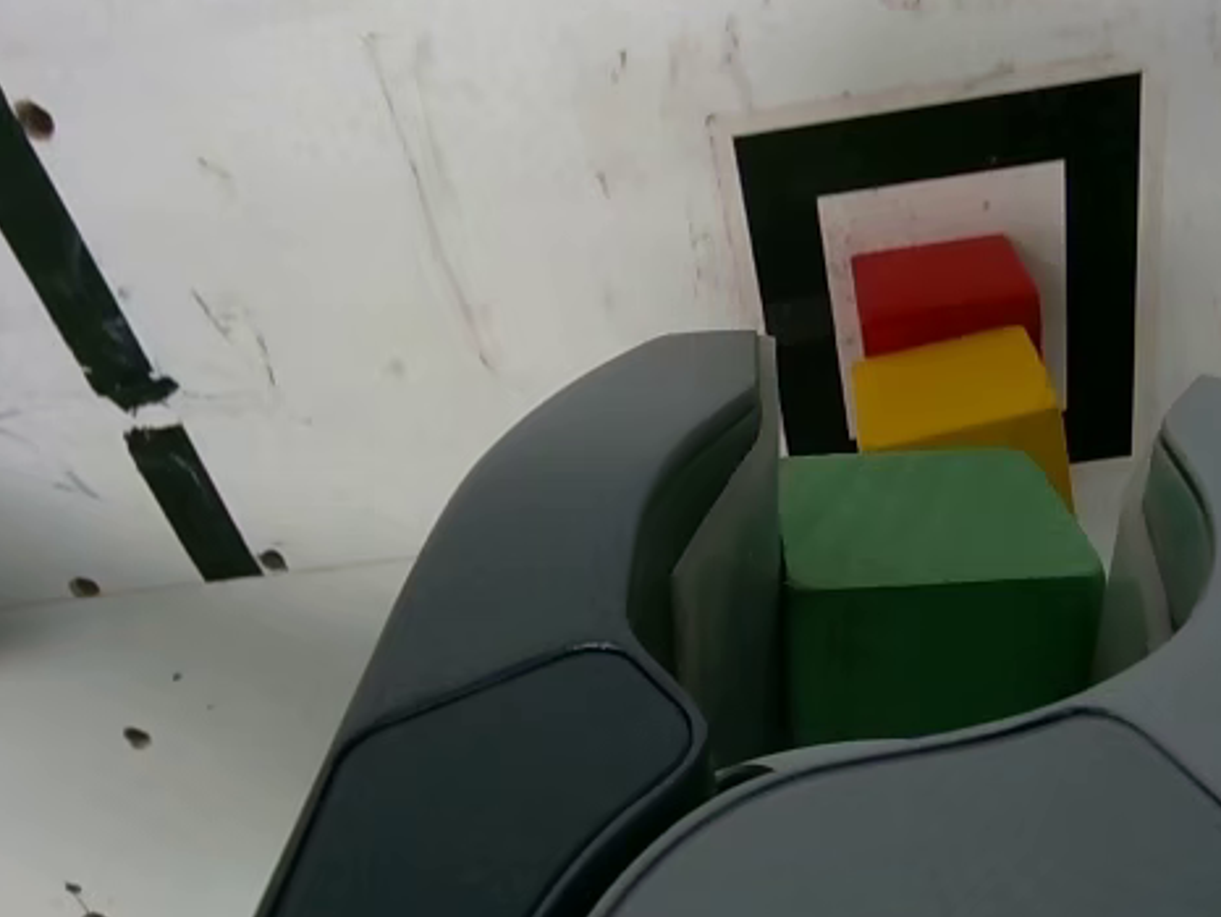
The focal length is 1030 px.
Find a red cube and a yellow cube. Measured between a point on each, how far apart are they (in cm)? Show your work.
Red cube: pixel (923, 294), depth: about 23.8 cm
Yellow cube: pixel (976, 391), depth: about 21.5 cm
Offset across the image: about 2.5 cm
Depth offset = 23.8 - 21.5 = 2.3 cm
Total distance = sqrt(offset across the image^2 + depth offset^2) = sqrt(2.5^2 + 2.3^2) = 3.4 cm
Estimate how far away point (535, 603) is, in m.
0.081
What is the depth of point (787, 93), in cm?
24.1
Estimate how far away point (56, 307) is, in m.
0.276
